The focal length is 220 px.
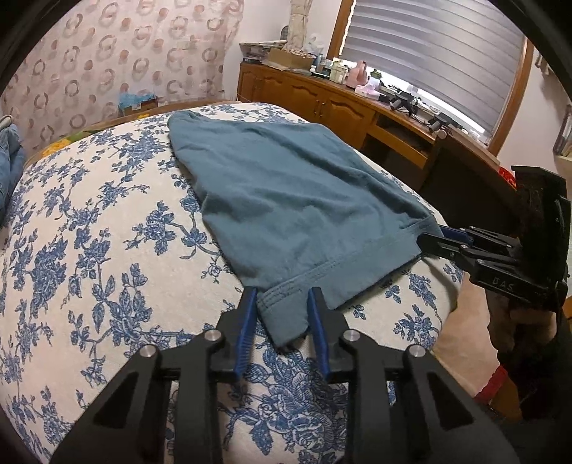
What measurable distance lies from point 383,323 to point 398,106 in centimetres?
134.6

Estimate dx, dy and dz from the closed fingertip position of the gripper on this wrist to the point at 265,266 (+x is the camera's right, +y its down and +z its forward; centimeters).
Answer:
(-1.2, -1.6, 0.7)

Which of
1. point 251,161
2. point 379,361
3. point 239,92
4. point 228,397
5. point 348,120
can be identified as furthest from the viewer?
point 239,92

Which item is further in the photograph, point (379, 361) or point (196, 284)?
point (196, 284)

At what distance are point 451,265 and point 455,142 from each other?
1.772ft

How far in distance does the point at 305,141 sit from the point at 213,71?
6.609 feet

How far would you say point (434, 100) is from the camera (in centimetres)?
103.0

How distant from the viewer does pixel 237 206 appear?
0.526 ft

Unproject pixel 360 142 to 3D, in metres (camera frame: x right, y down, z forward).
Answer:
(0.452, -0.564, 1.160)

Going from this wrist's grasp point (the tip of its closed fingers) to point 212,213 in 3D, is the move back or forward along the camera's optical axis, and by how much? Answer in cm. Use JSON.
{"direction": "forward", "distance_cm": 3.0}

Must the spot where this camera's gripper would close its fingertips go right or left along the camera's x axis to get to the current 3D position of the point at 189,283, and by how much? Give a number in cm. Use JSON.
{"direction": "left", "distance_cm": 5.9}

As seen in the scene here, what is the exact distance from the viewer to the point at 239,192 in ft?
0.547

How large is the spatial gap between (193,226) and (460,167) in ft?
2.439

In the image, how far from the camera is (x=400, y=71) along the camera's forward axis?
108.8 cm

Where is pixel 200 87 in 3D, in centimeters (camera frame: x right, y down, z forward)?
(-77.6, -139.2, 157.9)

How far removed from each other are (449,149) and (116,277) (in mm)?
795

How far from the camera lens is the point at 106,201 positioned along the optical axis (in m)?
0.155

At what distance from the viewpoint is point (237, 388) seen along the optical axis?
9.2cm

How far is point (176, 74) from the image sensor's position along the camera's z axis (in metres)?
1.359

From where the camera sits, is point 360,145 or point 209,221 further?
point 360,145

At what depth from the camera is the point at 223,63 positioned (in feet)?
4.993

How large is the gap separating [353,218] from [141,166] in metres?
0.228

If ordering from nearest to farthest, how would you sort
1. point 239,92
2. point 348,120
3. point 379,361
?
1. point 379,361
2. point 348,120
3. point 239,92

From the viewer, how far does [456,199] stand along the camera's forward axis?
1.877 ft

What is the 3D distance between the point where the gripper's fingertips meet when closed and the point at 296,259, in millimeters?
26

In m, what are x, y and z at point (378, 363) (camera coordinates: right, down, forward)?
(0.032, 0.042, 0.060)
